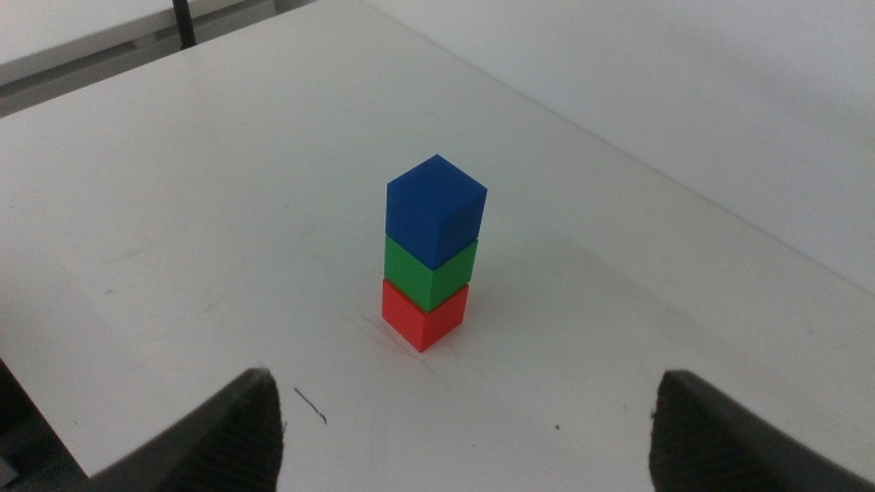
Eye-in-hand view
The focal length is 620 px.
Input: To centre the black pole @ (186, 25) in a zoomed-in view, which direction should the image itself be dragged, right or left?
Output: right
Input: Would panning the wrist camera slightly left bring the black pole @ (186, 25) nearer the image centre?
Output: yes
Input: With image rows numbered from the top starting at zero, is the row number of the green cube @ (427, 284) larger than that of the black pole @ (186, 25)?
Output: yes
